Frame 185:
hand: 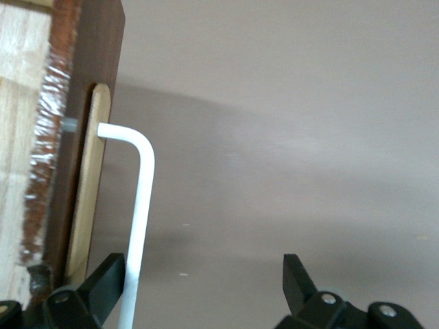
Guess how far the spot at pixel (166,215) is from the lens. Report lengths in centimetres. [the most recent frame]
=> 29.3
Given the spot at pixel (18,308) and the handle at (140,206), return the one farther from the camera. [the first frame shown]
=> handle at (140,206)
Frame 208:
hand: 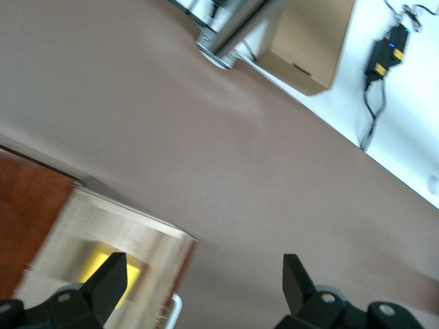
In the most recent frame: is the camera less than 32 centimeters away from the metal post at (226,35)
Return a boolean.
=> false
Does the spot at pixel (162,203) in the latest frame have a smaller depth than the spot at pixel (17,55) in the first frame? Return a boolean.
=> false
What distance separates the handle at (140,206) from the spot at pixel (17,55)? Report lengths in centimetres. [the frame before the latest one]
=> 12.8
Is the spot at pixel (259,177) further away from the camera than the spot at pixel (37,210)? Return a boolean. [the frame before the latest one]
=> true
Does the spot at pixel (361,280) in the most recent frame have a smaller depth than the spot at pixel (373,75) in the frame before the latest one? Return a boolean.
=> false
